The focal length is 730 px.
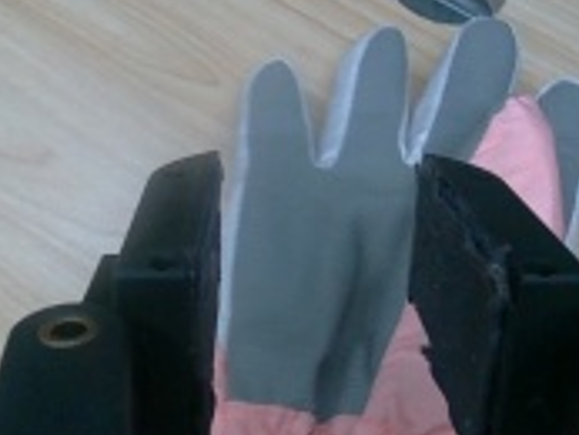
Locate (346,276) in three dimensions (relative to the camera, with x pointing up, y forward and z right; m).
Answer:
(-0.015, 0.191, 0.014)

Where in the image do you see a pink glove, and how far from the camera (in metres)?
(316, 286), 0.190 metres

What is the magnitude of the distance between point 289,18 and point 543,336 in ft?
0.752

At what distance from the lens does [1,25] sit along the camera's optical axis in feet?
0.886

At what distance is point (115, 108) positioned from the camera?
256 mm

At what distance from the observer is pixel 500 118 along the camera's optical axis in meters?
0.200

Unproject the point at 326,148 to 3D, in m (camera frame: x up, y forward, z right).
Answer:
(0.021, 0.224, 0.011)

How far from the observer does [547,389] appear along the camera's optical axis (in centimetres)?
7.8

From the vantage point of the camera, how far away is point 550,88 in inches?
9.43

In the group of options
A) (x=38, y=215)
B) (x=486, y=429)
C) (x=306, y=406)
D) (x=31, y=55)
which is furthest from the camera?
(x=31, y=55)

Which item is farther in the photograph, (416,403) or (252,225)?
(252,225)

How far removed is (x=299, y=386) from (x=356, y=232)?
4.7 cm

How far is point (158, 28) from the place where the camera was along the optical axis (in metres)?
0.276

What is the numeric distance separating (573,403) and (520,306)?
1.2 centimetres

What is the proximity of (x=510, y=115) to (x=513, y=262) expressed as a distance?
0.133 meters

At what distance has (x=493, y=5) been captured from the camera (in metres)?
0.299

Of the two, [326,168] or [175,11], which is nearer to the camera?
[326,168]

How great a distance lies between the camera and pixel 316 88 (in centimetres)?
26.9
